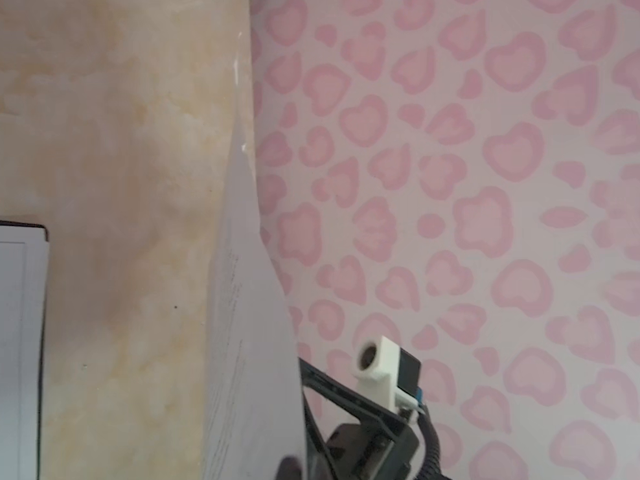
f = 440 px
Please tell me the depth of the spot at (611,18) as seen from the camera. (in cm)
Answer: 54.1 centimetres
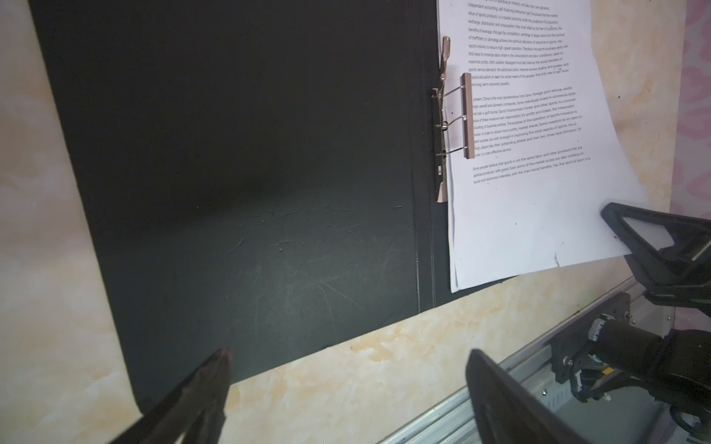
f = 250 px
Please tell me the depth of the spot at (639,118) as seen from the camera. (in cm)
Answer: 38.1 centimetres
